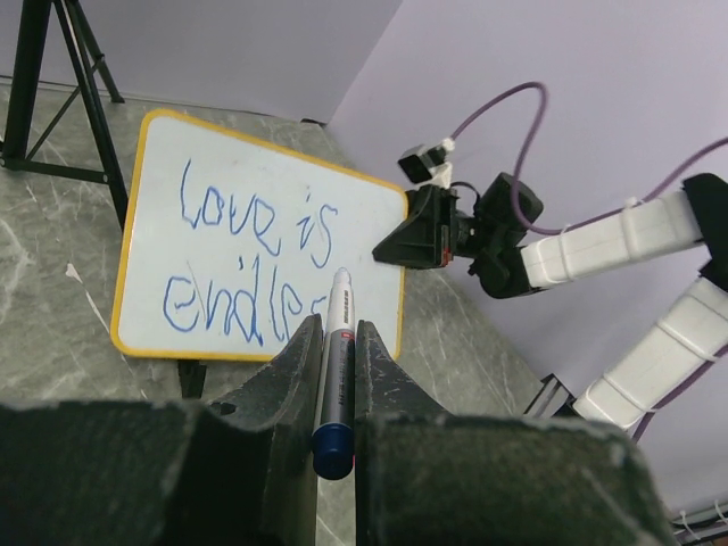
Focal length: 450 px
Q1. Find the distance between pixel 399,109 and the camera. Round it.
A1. 91 centimeters

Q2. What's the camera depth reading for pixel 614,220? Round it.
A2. 48 centimeters

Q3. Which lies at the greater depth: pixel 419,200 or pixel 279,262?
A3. pixel 419,200

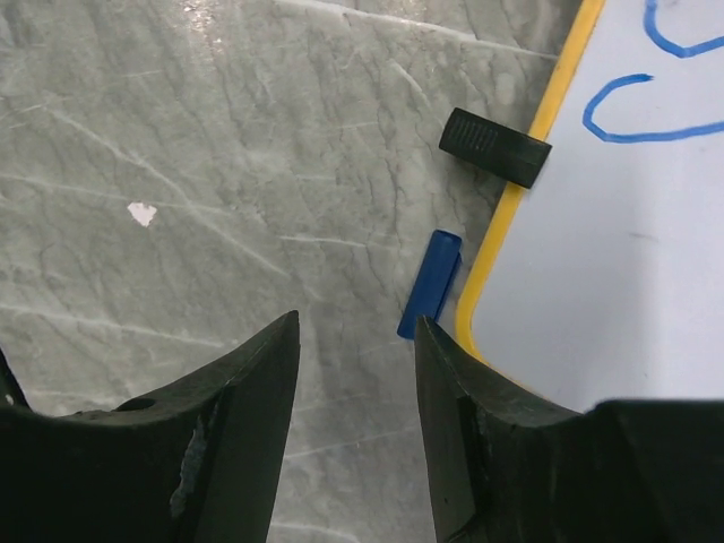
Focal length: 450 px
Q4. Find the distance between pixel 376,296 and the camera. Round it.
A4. 17 centimeters

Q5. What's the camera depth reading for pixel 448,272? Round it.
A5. 16 centimeters

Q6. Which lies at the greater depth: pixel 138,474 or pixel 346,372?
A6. pixel 346,372

